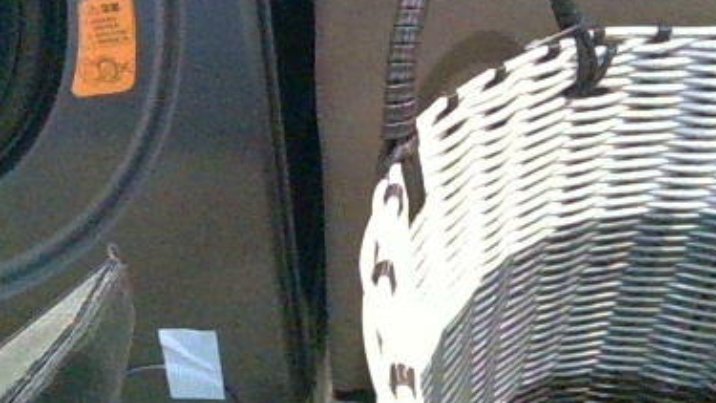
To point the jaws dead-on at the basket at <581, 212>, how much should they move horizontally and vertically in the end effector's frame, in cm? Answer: Move the gripper 11.1 cm right and 19.3 cm down.
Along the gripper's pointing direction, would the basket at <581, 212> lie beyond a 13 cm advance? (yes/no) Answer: yes
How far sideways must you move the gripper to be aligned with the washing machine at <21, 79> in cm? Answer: It's 21.2 cm left.
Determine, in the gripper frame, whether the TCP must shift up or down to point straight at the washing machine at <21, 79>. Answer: Go down.
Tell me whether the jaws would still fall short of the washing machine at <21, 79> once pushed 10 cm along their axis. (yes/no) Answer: yes
